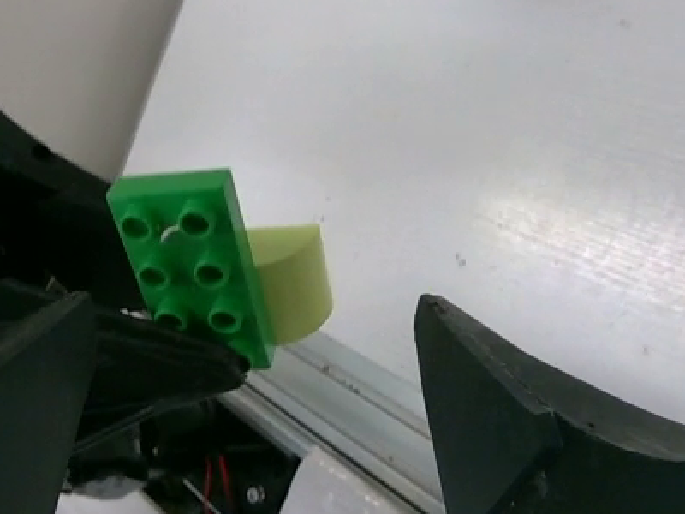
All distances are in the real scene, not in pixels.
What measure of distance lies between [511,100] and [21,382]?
1.195 ft

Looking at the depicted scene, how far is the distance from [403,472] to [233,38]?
392 millimetres

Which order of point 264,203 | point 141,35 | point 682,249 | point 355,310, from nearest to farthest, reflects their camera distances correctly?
point 682,249 → point 355,310 → point 264,203 → point 141,35

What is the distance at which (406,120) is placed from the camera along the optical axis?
1.508ft

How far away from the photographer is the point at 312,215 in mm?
498

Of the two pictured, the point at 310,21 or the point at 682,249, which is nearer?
the point at 682,249

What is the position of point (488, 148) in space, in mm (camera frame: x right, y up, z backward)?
(89, 67, -418)

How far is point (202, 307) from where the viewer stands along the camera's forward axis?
17.9 cm

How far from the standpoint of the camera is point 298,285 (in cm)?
19.0

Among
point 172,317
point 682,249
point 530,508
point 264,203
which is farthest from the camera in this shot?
point 264,203

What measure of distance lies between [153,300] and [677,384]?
0.267 m

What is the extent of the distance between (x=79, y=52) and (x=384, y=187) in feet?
1.224

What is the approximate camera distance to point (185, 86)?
2.039 ft

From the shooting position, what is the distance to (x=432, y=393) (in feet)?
0.456

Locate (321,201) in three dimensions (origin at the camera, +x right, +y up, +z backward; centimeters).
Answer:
(-1.7, 4.1, -49.5)

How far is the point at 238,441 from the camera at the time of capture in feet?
1.628

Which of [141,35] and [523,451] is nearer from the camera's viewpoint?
[523,451]

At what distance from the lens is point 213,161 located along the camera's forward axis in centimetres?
57.9

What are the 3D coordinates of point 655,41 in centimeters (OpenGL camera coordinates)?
(16.6, 11.5, -36.9)

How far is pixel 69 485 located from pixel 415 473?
0.211m

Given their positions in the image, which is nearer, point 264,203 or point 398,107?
point 398,107

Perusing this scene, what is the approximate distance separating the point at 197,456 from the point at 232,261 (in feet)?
1.198

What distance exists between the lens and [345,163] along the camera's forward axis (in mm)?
486
